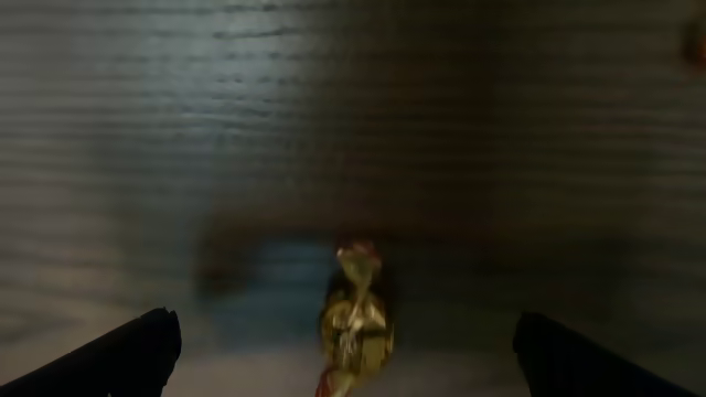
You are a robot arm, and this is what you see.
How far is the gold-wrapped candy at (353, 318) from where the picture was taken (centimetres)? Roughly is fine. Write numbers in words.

ten centimetres

